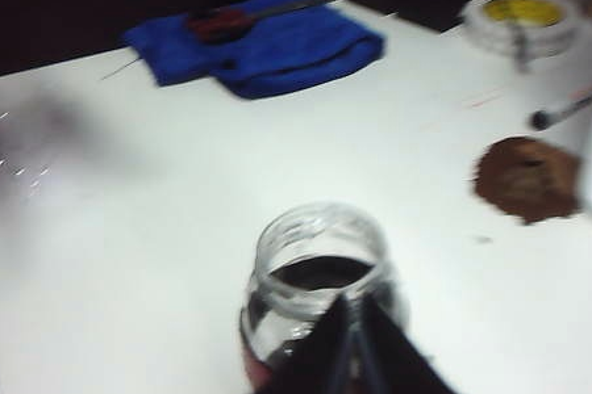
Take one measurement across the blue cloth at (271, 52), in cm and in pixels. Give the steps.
True size ≈ 23.4 cm
Edge pixels: (145, 61), (381, 45)
Size in the image = √((381 - 145)² + (61 - 45)²) = 237 px
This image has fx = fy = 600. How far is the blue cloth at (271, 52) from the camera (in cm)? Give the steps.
Distance from the camera = focal length × true size / size in the image = 600 × 23.4 / 237 = 59.2 cm
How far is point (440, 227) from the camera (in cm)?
40.2
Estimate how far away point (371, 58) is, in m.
0.604
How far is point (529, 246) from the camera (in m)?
0.387
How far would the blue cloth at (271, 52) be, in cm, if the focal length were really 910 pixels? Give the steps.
Distance from the camera = focal length × true size / size in the image = 910 × 23.4 / 237 = 89.8 cm
